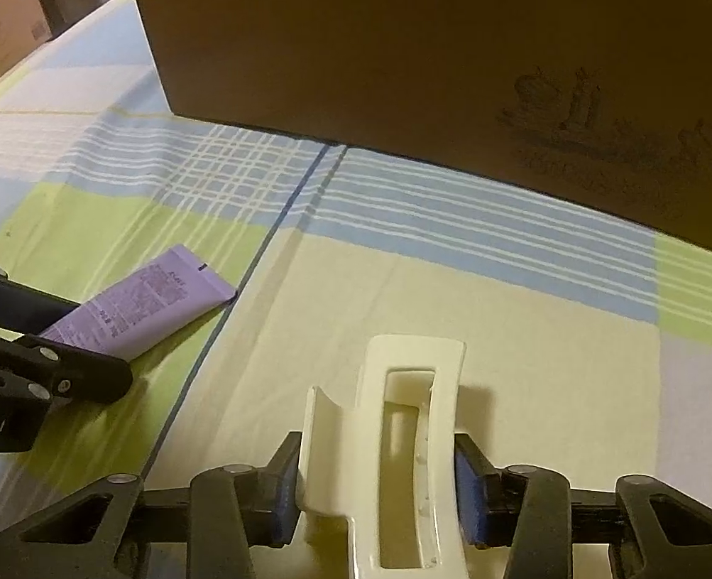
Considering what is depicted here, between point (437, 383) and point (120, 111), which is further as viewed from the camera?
point (120, 111)

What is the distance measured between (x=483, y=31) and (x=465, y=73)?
2.3 cm

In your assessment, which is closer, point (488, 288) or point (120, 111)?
point (488, 288)

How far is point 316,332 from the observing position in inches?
8.03

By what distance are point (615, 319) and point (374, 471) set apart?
0.128 meters

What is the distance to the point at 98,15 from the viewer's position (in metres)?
0.493

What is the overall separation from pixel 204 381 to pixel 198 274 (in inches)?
1.99

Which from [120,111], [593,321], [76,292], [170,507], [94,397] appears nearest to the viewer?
[170,507]

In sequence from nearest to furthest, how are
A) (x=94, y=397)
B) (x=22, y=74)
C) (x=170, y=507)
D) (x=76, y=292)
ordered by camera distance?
1. (x=170, y=507)
2. (x=94, y=397)
3. (x=76, y=292)
4. (x=22, y=74)

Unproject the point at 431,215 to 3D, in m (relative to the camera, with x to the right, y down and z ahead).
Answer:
(0.034, -0.034, 0.240)

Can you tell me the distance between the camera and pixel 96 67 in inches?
15.47

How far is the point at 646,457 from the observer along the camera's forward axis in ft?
0.516

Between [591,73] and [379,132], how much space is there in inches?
4.44

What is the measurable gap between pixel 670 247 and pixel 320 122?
188mm

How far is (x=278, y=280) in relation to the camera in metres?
0.223

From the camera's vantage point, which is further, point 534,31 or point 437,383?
point 534,31

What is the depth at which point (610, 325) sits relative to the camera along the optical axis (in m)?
0.194

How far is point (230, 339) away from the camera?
0.206 metres

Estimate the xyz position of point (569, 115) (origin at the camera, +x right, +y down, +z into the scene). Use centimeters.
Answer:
(9.0, -7.5, 20.6)

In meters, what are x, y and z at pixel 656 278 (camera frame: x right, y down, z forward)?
(0.131, -0.006, 0.207)

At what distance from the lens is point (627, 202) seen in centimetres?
22.2

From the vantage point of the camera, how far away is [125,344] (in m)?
0.191

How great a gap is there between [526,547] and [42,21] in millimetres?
1923
